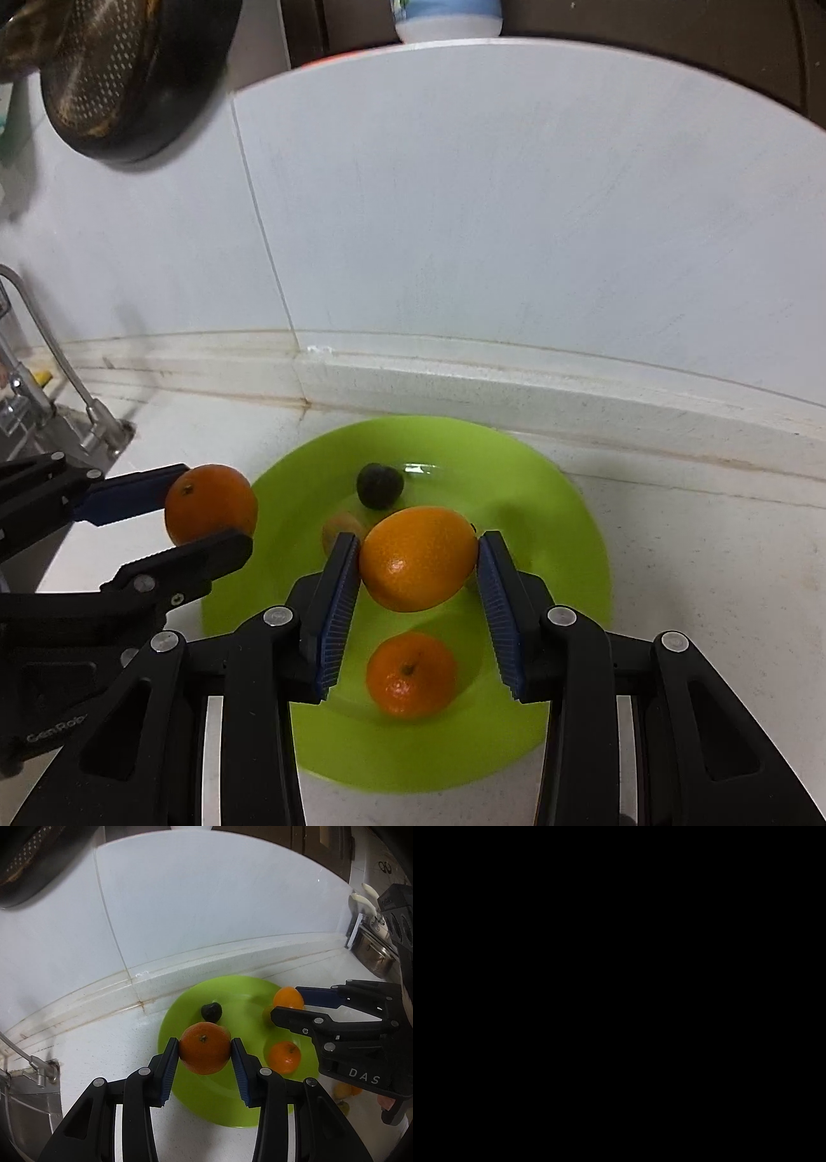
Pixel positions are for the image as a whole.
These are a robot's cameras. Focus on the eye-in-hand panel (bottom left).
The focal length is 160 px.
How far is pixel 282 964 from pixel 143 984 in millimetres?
282

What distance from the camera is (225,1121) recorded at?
12.2 centimetres

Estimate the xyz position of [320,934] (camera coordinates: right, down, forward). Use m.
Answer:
(0.322, -0.183, 0.323)

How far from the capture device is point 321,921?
0.292 m

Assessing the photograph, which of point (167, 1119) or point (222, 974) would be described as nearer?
point (167, 1119)

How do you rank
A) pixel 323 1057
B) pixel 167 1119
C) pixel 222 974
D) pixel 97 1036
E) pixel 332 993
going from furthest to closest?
pixel 222 974 → pixel 97 1036 → pixel 167 1119 → pixel 332 993 → pixel 323 1057

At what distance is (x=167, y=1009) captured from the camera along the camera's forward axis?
241mm

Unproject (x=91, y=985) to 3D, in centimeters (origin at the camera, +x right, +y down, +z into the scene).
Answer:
(-17.5, -2.5, 19.9)

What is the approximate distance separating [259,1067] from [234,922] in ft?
0.711

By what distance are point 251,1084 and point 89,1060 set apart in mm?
230

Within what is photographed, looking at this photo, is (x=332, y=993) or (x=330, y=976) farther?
(x=330, y=976)

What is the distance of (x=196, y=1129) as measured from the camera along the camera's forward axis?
130mm

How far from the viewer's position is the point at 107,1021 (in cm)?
22.7

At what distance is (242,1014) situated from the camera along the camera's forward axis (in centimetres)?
22.3

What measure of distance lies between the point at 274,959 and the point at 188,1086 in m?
0.285

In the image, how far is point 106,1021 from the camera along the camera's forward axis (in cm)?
22.6

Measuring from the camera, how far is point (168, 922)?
0.188 metres
